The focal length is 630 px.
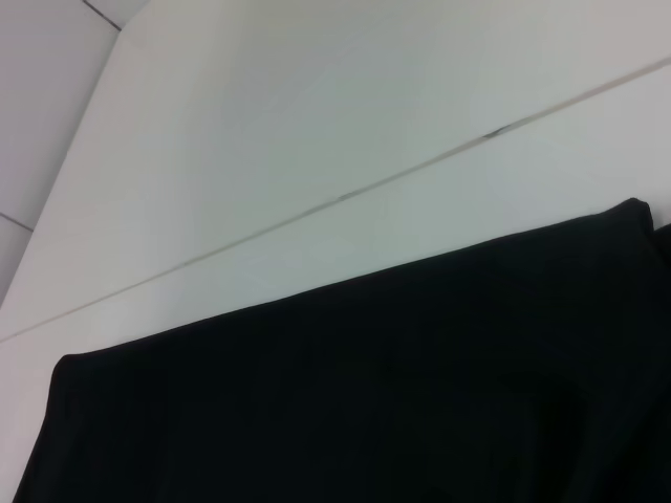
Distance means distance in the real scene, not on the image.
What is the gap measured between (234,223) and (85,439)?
20.2 cm

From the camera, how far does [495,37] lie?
16.27 inches

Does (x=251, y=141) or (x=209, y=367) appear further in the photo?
(x=251, y=141)

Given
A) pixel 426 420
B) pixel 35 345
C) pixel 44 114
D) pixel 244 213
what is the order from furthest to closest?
pixel 44 114, pixel 35 345, pixel 244 213, pixel 426 420

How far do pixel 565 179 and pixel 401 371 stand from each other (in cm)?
12.7

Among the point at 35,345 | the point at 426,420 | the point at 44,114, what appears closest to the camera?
the point at 426,420

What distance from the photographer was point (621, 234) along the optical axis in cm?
27.5

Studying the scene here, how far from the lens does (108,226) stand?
709mm

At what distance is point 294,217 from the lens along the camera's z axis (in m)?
0.469

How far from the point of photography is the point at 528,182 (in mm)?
335

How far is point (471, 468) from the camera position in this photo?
0.274 m

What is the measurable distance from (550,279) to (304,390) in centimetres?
15.6

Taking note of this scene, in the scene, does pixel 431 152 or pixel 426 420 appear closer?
pixel 426 420

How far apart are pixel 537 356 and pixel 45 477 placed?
1.357 feet

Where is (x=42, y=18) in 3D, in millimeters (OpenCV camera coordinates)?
(-460, -363, 987)

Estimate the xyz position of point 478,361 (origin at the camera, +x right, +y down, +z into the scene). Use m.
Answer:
(0.064, 0.050, 0.297)

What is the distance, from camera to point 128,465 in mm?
445

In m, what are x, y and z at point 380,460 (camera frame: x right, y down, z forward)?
(0.019, 0.100, 0.309)

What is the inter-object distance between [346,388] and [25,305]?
567 mm

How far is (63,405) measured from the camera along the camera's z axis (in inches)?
21.34

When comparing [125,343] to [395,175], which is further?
[125,343]

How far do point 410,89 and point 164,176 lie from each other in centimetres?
32.8

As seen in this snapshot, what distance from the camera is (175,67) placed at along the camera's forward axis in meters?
0.820
